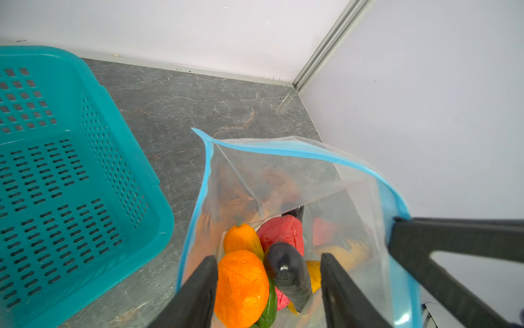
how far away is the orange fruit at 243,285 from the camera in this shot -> 16 cm
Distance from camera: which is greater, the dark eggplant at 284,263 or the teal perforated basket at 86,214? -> the teal perforated basket
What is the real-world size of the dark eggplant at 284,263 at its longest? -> 7 cm
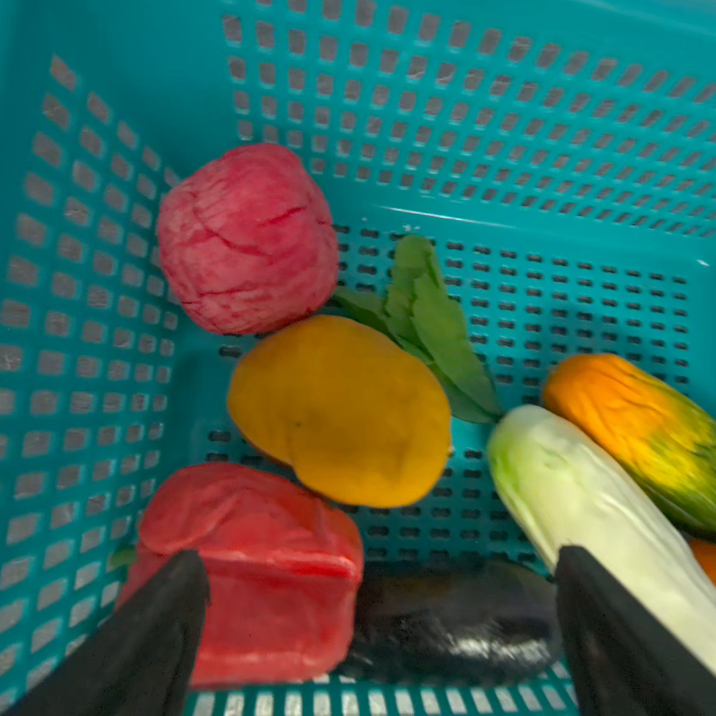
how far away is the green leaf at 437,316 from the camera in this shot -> 21 cm
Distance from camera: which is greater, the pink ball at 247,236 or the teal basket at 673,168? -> the teal basket
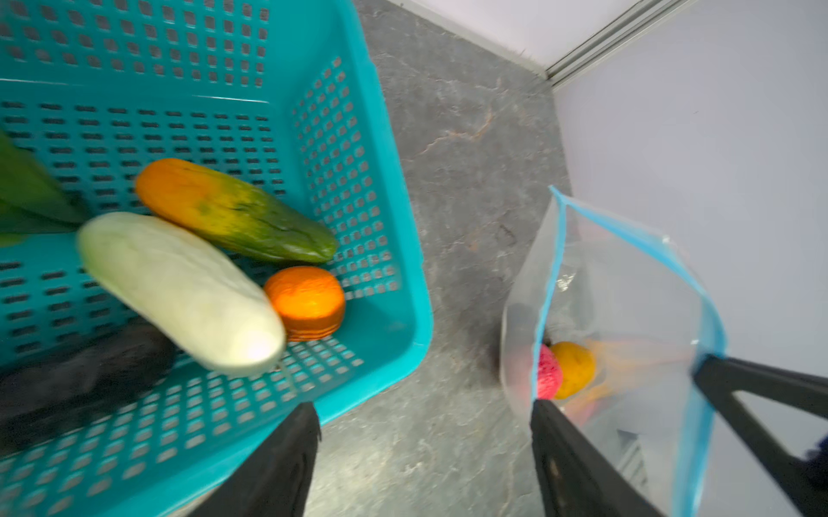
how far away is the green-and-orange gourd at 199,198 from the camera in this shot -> 18 cm
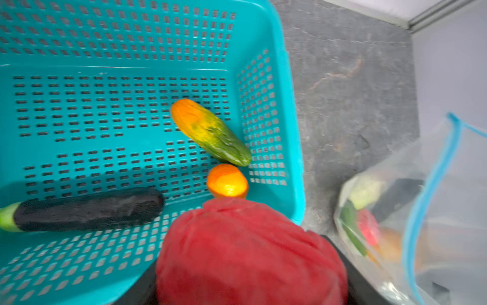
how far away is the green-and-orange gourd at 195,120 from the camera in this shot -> 22 cm
